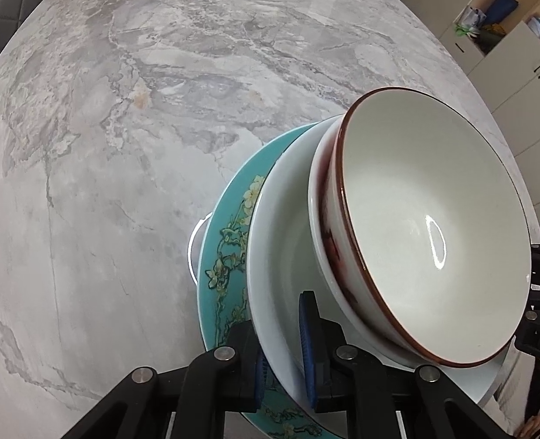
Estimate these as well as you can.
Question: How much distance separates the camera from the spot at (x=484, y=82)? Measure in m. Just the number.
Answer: 1.789

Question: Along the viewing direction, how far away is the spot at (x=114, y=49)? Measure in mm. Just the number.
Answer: 229

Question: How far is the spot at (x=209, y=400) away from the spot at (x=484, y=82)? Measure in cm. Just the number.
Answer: 310.9

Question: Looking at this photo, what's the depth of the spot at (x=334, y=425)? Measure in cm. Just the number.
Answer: 7.6

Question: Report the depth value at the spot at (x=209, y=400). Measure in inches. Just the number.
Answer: 2.2

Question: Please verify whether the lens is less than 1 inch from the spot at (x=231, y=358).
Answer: No

